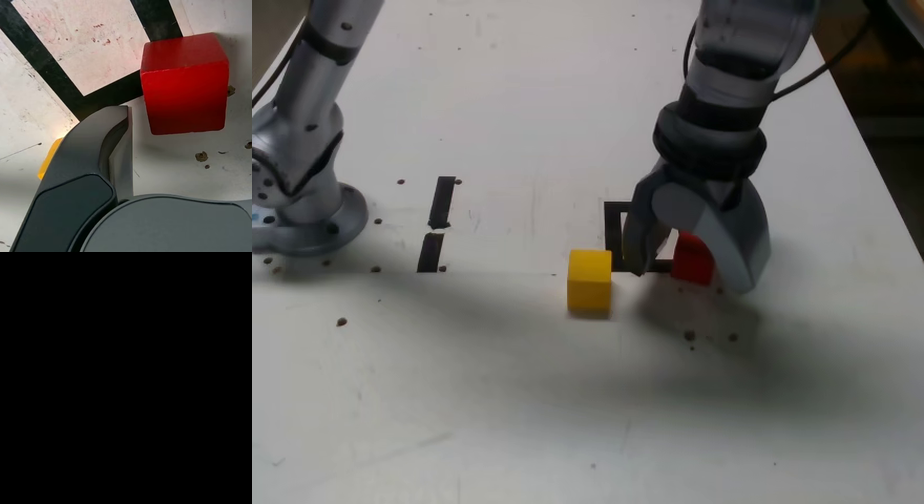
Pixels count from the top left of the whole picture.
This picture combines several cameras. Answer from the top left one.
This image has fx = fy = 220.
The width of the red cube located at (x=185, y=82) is 4 centimeters.
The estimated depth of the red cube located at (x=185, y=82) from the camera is 10 centimeters.
